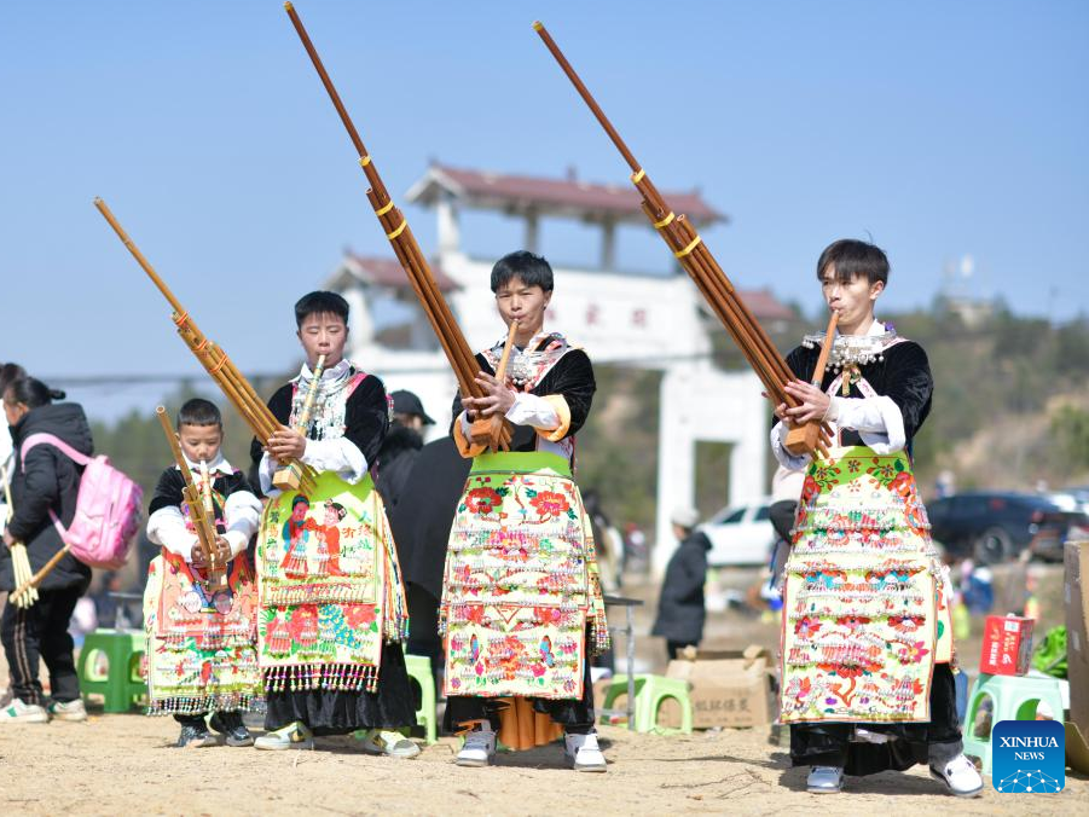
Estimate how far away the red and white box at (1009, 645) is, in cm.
1252.3
